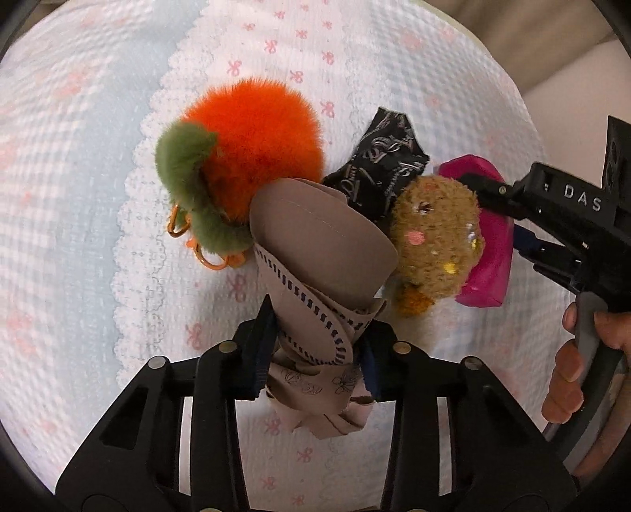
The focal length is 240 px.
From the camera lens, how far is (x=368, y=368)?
0.078 metres

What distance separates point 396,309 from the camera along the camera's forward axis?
124 mm

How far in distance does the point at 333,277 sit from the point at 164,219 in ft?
0.276

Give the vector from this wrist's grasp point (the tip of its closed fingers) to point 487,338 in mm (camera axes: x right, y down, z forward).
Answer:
(137, 40, 17)

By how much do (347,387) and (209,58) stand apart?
20.1 centimetres

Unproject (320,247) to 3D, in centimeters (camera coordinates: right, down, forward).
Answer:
(0.2, 0.1, 8.1)

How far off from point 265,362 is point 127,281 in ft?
0.258

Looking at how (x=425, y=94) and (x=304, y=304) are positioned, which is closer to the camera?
(x=304, y=304)

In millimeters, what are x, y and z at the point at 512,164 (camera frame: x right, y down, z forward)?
(210, -85, 187)

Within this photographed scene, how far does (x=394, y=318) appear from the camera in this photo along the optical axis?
0.128m

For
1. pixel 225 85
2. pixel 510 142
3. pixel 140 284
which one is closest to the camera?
pixel 140 284

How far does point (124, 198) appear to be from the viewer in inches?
3.76

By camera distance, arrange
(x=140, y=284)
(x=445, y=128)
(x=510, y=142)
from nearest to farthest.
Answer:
(x=140, y=284) → (x=445, y=128) → (x=510, y=142)

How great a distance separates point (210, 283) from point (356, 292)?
0.067 m

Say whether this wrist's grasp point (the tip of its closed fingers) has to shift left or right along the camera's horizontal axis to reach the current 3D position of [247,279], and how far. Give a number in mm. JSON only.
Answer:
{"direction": "left", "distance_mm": 31}

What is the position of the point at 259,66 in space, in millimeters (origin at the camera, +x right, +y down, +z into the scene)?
(-36, -114, 123)

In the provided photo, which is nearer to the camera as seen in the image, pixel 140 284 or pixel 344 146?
pixel 140 284

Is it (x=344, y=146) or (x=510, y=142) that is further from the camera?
(x=510, y=142)

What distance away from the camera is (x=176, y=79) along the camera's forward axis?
0.107 metres

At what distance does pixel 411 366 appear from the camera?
6.6 cm

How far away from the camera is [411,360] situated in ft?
0.225

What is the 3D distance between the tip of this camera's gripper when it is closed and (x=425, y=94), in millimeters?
186

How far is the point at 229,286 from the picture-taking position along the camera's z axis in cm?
10.7

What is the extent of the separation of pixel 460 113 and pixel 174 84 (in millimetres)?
228

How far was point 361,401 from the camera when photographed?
0.344 ft

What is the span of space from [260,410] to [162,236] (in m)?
0.100

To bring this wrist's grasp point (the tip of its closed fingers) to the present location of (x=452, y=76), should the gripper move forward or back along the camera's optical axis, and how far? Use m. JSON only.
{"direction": "forward", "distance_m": 0.049}
